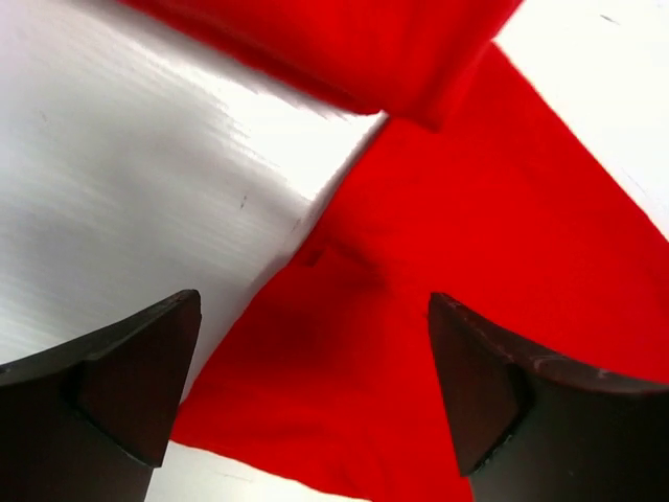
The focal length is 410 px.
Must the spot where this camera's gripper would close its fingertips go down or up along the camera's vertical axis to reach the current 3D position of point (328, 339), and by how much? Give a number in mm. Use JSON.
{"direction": "down", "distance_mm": 25}

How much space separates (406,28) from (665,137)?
0.208 m

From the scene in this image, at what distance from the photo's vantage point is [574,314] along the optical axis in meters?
0.240

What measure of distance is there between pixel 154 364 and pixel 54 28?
0.115 meters

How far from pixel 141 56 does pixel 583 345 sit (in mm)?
279

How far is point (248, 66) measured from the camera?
154 millimetres

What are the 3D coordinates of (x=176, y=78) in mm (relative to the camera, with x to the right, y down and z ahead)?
(-55, -64, 149)

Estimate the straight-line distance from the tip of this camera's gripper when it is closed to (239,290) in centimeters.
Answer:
4.7

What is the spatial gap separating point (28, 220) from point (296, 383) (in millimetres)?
134

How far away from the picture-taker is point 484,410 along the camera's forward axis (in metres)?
0.095

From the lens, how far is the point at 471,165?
0.191 m

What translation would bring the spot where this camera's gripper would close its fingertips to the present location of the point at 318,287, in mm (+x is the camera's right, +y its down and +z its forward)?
(1, -2, 42)

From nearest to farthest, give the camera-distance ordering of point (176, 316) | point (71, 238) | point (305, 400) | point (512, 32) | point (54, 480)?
point (54, 480) < point (176, 316) < point (71, 238) < point (512, 32) < point (305, 400)

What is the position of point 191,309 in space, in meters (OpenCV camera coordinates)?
(-0.047, 0.019, 0.143)

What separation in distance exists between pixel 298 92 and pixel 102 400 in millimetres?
127

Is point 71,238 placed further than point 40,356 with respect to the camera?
Yes

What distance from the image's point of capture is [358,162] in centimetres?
17.7

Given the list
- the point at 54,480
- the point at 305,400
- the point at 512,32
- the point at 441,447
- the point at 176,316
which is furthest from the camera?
the point at 441,447

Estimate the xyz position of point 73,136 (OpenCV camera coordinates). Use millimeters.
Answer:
(-91, -42, 145)

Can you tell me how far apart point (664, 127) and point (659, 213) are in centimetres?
5.1

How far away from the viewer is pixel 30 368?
0.079 m

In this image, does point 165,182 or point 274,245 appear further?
point 274,245

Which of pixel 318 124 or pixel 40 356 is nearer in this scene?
pixel 40 356

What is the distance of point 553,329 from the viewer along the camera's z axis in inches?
9.44

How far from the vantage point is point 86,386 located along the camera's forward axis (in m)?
0.082

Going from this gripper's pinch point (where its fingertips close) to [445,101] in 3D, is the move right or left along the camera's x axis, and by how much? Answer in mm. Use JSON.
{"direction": "right", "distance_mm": 38}

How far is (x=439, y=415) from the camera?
0.789 feet
